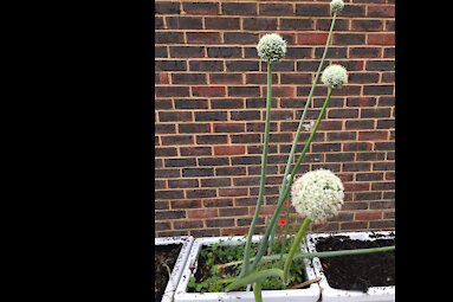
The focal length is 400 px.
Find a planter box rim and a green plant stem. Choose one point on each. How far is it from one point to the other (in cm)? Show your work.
Planter box rim: at (237, 294), depth ≈ 198.1 cm
Green plant stem: at (304, 116), depth ≈ 186.9 cm
Offset across the image ≈ 93.5 cm
Depth offset = 198.1 - 186.9 = 11.2 cm
Distance = sqrt(offset across the image^2 + depth offset^2) = sqrt(93.5^2 + 11.2^2) = 94.2 cm
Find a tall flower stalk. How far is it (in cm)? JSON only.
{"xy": [291, 155], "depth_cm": 172.4}
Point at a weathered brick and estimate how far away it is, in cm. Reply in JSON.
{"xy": [222, 23], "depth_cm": 228.7}
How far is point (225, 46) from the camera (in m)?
2.324
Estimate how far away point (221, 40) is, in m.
2.312
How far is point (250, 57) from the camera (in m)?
2.352
